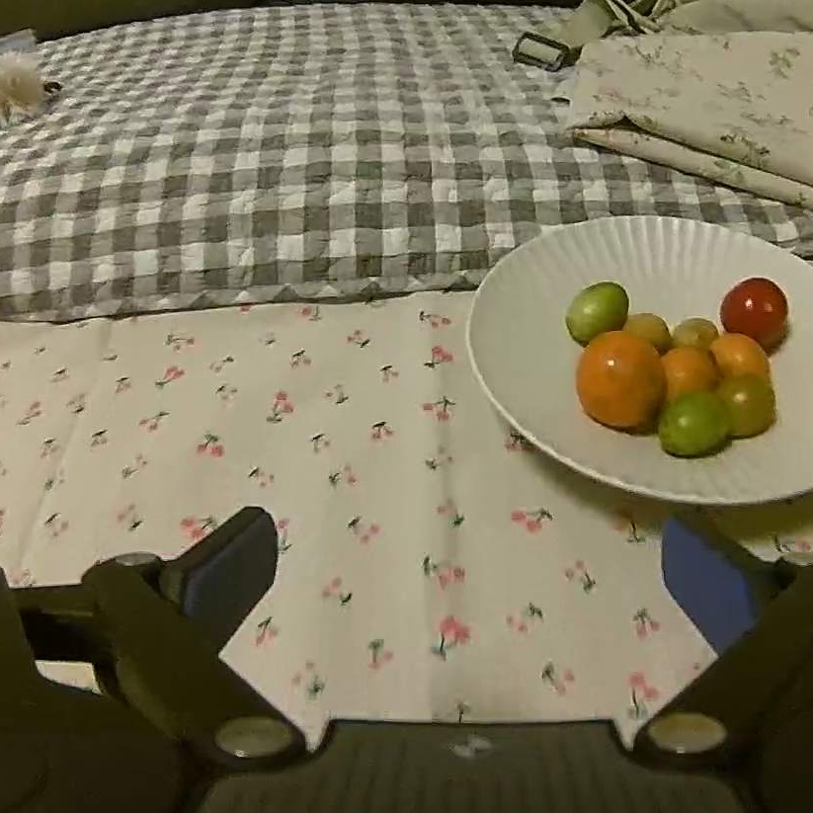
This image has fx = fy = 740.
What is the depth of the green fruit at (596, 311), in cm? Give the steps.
Actual size: about 3.5 cm
Edge pixels: (566, 325), (627, 297)
Apparent size = sqrt((627 - 566)^2 + (325 - 297)^2) = 67 px
Depth = focal length * actual size / apparent size = 740 * 3.5 / 67 = 38.7 cm
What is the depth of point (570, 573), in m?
0.29
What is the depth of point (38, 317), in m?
0.41
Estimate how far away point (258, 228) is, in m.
0.42
